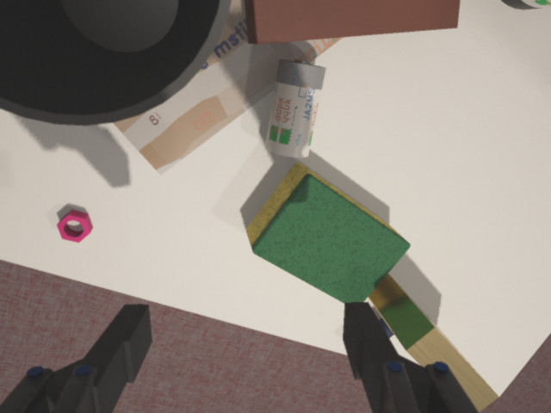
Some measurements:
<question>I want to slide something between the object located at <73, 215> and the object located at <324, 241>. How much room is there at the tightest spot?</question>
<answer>93 mm</answer>
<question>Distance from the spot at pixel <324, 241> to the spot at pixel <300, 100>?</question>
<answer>86 mm</answer>
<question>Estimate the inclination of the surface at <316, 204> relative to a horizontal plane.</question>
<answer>0 deg</answer>
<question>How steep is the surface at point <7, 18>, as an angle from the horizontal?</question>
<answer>83 deg</answer>
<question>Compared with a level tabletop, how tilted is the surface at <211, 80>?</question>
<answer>0 deg</answer>
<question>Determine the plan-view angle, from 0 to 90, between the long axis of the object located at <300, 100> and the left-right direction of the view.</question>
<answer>80 deg</answer>
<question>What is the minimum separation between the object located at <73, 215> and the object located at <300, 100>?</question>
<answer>112 mm</answer>
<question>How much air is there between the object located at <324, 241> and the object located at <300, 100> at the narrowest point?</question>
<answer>8 mm</answer>
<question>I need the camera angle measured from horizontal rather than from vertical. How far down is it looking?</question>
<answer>65 deg</answer>
